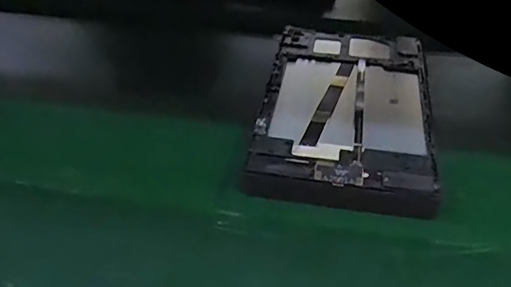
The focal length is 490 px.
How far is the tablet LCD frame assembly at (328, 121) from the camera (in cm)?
46.1
